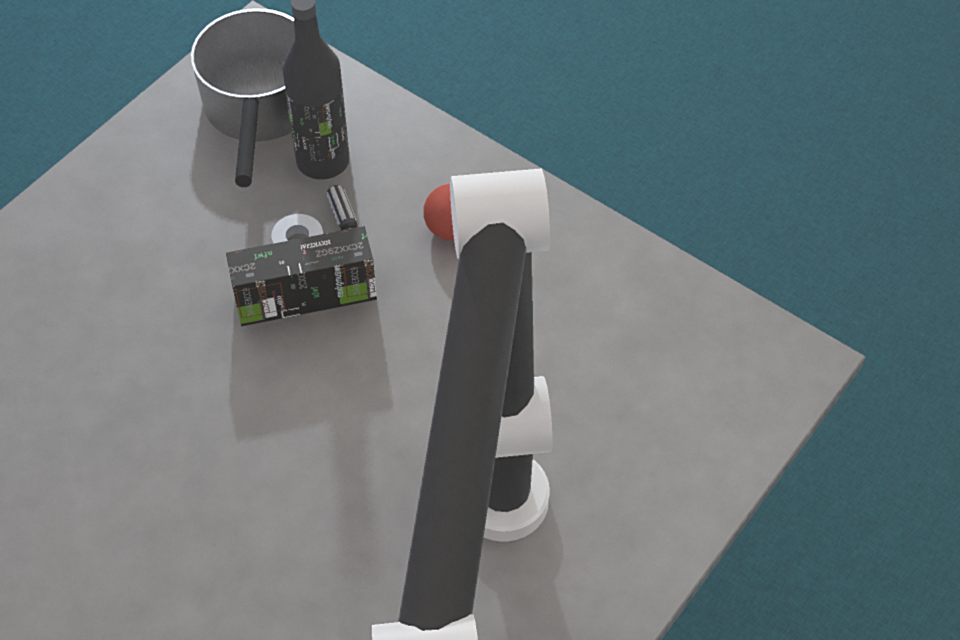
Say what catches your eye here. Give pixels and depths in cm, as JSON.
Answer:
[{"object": "box", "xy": [302, 275], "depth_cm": 190.4}, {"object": "screwdriver", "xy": [341, 207], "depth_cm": 204.4}]

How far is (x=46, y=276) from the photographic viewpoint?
6.584 ft

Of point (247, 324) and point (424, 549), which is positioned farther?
point (247, 324)

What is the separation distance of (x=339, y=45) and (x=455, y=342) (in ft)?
5.956

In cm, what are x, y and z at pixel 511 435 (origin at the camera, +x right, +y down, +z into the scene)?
(3.4, 12.4, 161.9)

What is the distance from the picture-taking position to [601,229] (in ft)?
6.744

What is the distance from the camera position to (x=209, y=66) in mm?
2181

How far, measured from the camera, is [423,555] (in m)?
1.342

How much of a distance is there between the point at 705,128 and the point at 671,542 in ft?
4.545

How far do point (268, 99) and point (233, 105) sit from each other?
0.050 meters

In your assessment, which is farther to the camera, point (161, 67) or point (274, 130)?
point (161, 67)

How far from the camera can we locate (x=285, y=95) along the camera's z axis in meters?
2.083

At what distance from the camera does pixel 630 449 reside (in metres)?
1.863

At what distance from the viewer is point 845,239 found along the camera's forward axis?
2.843 meters

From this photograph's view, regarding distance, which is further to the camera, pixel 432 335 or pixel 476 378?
pixel 432 335

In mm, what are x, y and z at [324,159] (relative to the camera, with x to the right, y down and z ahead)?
(-214, -221, 2068)

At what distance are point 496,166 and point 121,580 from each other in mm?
771

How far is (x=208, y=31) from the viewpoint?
2141 millimetres
